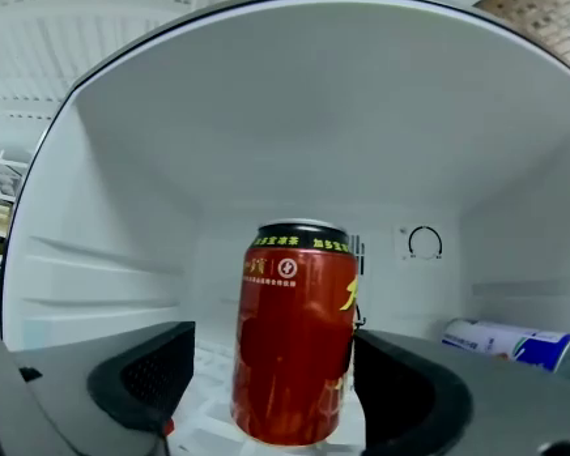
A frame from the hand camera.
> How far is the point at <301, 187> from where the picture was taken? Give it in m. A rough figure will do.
0.20 m
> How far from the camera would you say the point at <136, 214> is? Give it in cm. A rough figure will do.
16 cm
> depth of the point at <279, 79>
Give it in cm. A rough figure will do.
10 cm
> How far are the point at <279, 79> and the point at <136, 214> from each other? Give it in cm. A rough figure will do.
16 cm
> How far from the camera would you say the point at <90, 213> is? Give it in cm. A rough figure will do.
11 cm
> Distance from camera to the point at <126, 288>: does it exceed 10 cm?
yep
